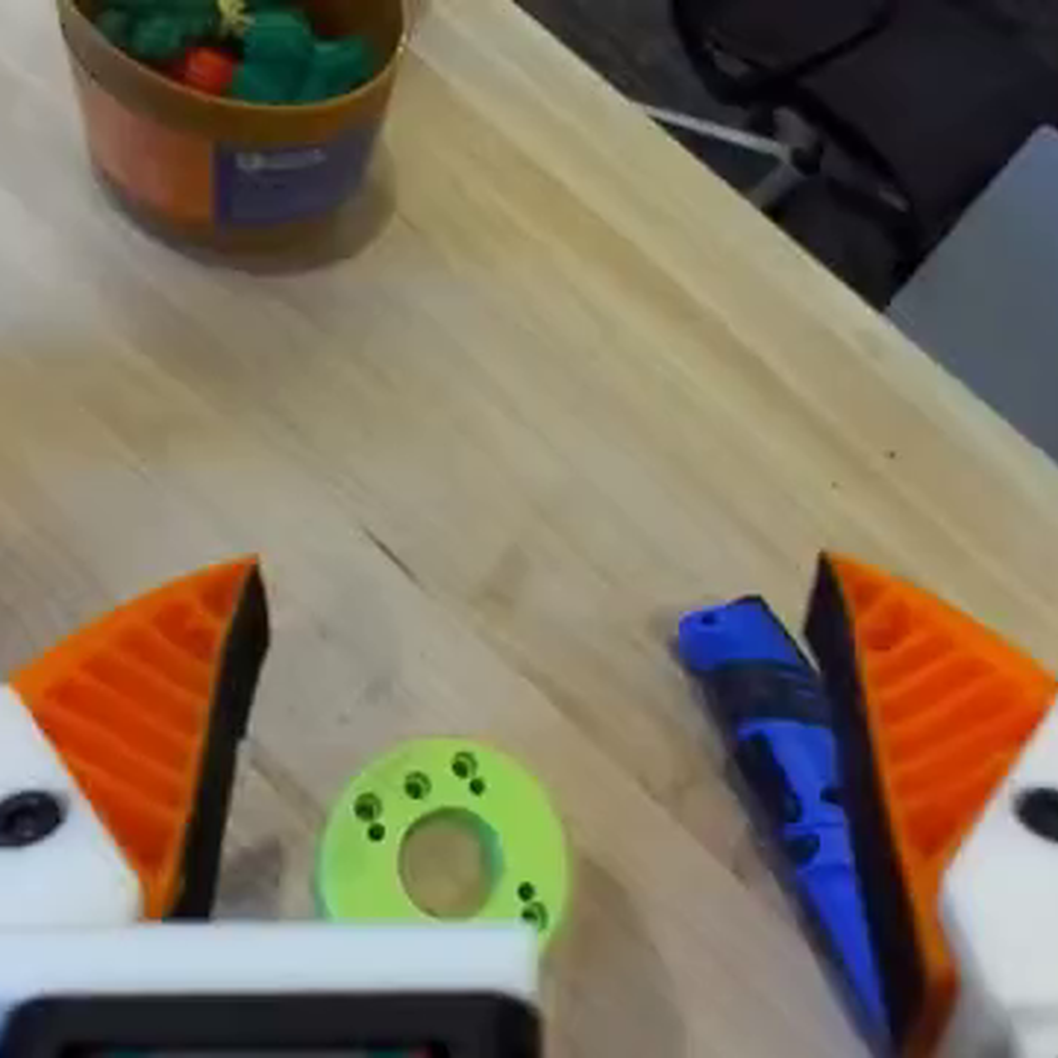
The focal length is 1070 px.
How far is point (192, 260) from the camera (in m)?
0.482
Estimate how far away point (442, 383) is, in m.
0.492
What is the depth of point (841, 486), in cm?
53.5
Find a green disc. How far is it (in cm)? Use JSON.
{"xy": [439, 777], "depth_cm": 38.3}
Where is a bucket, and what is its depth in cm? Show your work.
Pixel: (230, 171)
Endpoints: (86, 124), (380, 124)
Size in pixels = 380 − 86 = 294 px
Real size ≈ 11.9 cm
Depth = focal length × real size ÷ size in pixels = 1070 × 11.9 ÷ 294 = 43.3 cm
